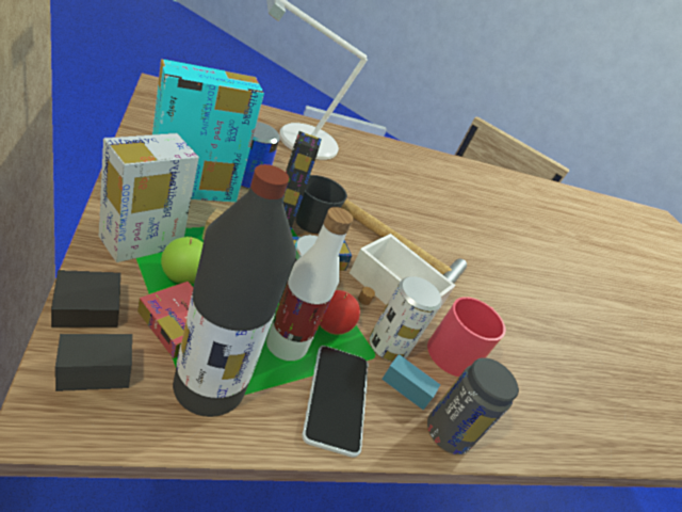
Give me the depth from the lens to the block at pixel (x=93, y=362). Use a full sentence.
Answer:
The block at pixel (x=93, y=362) is at a depth of 532 mm.
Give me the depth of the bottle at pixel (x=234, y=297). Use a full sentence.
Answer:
The bottle at pixel (x=234, y=297) is at a depth of 456 mm.
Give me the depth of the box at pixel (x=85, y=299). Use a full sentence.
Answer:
The box at pixel (x=85, y=299) is at a depth of 600 mm.
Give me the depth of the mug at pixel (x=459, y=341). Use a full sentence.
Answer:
The mug at pixel (x=459, y=341) is at a depth of 728 mm.
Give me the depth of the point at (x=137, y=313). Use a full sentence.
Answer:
The point at (x=137, y=313) is at a depth of 654 mm.
